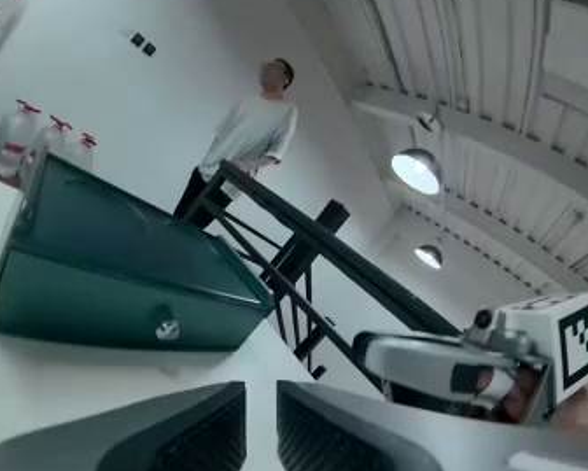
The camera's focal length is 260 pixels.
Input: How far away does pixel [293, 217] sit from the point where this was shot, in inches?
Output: ~35.5 inches
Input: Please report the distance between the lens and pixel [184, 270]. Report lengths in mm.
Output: ~209 millimeters
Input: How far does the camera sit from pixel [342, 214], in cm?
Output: ~190.6 centimeters
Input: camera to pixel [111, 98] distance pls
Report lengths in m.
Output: ~1.691 meters
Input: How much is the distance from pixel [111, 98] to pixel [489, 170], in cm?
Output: ~373.6 centimeters
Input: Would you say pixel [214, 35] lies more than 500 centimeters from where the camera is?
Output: no
